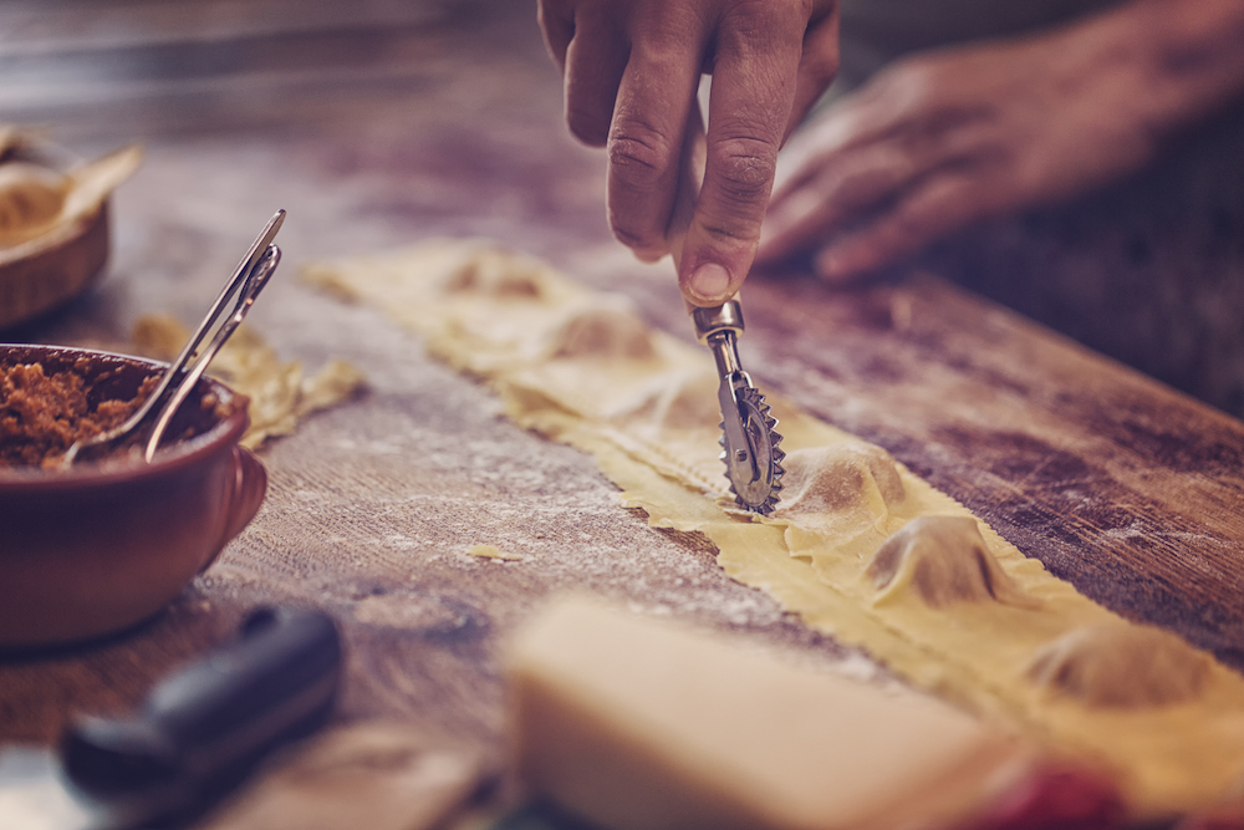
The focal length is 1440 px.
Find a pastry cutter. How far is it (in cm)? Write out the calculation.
Position in the image: (722, 336)
Edge pixels: (692, 108), (763, 512)
Size in the image = √((763 − 692)² + (512 − 108)²) = 410 px
Real size ≈ 11.5 cm
Depth = focal length × real size ÷ size in the image = 1440 × 11.5 ÷ 410 = 40.4 cm
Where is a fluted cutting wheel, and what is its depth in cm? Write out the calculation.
Position in the image: (760, 454)
Edge pixels: (754, 388), (759, 513)
Size in the image = √((759 − 754)² + (513 − 388)²) = 125 px
Real size ≈ 3.5 cm
Depth = focal length × real size ÷ size in the image = 1440 × 3.5 ÷ 125 = 40.3 cm
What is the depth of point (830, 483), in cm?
41.1
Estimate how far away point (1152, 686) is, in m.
0.33
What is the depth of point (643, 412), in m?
0.47
